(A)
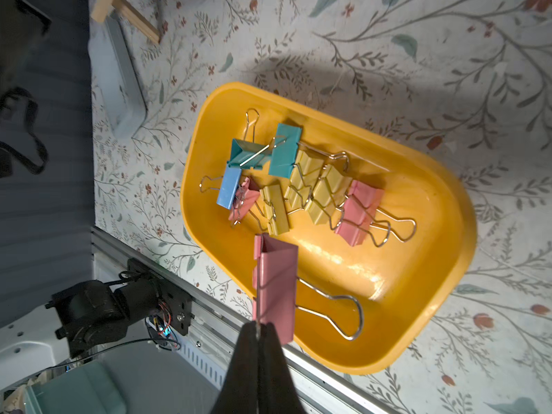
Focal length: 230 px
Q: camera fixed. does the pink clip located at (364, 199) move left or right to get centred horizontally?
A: left
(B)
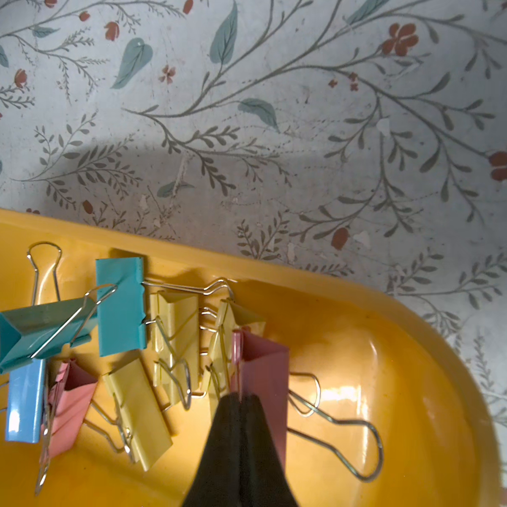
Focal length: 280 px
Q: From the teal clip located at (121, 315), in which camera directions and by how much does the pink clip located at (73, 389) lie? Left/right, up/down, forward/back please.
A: left 3 cm, down 4 cm, forward 1 cm
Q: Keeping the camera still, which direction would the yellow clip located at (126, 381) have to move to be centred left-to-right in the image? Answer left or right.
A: right
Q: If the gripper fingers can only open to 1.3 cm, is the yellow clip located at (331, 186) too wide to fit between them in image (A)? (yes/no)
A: yes
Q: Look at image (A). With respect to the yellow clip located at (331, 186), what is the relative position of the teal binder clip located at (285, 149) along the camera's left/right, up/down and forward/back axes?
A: left 4 cm, up 4 cm, forward 3 cm
